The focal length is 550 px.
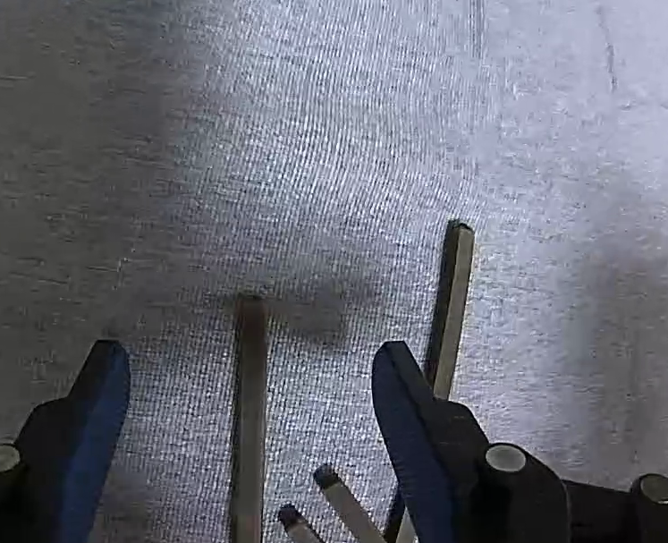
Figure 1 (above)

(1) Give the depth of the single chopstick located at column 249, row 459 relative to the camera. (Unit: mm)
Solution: 130
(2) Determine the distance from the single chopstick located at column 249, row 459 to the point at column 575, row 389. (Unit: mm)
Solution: 105
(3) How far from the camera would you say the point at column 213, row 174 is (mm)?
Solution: 135
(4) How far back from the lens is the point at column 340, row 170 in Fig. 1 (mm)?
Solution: 146
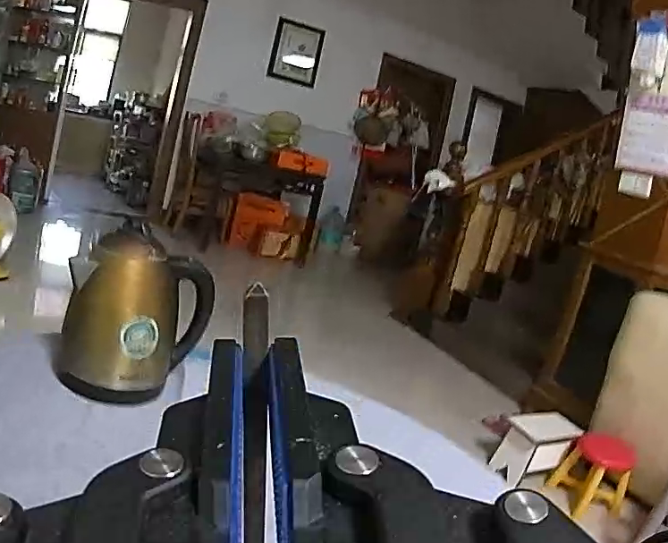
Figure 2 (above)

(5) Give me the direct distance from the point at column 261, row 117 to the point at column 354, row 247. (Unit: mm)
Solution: 1500
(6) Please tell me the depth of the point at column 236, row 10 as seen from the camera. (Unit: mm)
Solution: 4367
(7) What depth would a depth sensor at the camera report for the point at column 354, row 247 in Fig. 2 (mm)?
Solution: 5244
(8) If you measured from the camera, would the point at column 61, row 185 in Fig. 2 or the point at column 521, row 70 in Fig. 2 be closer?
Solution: point at column 61, row 185 in Fig. 2
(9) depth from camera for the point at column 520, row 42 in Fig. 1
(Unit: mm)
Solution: 173
